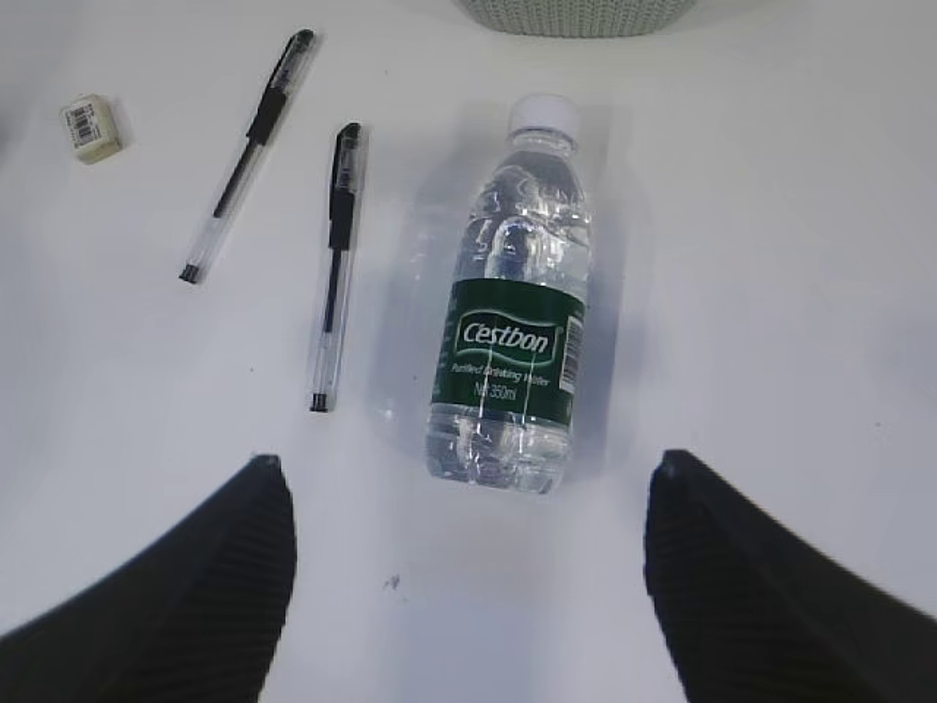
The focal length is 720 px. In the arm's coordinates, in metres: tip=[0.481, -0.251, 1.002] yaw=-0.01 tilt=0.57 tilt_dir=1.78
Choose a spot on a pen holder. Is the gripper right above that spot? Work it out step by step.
Pen holder: at (590, 25)
Where the gripper would land: (513, 443)
Gap right in the image ≈ 0.039 m
Gap up in the image ≈ 0.203 m
Image right, in the arm's axes = (cos(yaw), sin(yaw)) = (cos(-0.01), sin(-0.01)) = (1.000, -0.010)
Image up, in the arm's axes = (-sin(yaw), cos(yaw)) = (0.010, 1.000)
Move = gap right × image right + gap up × image up = 0.039 × (1.000, -0.010) + 0.203 × (0.010, 1.000) = (0.041, 0.203) m
Target = tip + move = (0.481, -0.251) + (0.041, 0.203) = (0.522, -0.048) m
Length of the move = √(0.041² + 0.203²) = 0.207 m
Lined up (within 0.02 m)? 0.207 ≥ 0.02, so no
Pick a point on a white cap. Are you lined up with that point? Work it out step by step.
White cap: at (538, 110)
Where the gripper would land: (513, 443)
Gap right in the image ≈ 0.013 m
Gap up in the image ≈ 0.147 m
Image right, in the arm's axes = (cos(yaw), sin(yaw)) = (cos(-0.01), sin(-0.01)) = (1.000, -0.010)
Image up, in the arm's axes = (-sin(yaw), cos(yaw)) = (0.010, 1.000)
Move = gap right × image right + gap up × image up = 0.013 × (1.000, -0.010) + 0.147 × (0.010, 1.000) = (0.014, 0.147) m
Target = tip + move = (0.481, -0.251) + (0.014, 0.147) = (0.495, -0.104) m
Length of the move = √(0.014² + 0.147²) = 0.148 m
Lined up (within 0.02 m)? 0.148 ≥ 0.02, so no
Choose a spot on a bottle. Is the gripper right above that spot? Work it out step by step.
Bottle: at (513, 333)
Where the gripper would land: (513, 443)
Gap right in the image ≈ 0.001 m
Gap up in the image ≈ 0.043 m
Image right, in the arm's axes = (cos(yaw), sin(yaw)) = (cos(-0.01), sin(-0.01)) = (1.000, -0.010)
Image up, in the arm's axes = (-sin(yaw), cos(yaw)) = (0.010, 1.000)
Move = gap right × image right + gap up × image up = 0.001 × (1.000, -0.010) + 0.043 × (0.010, 1.000) = (0.001, 0.043) m
Target = tip + move = (0.481, -0.251) + (0.001, 0.043) = (0.482, -0.208) m
Length of the move = √(0.001² + 0.043²) = 0.043 m
Lined up (within 0.02 m)? 0.043 ≥ 0.02, so no
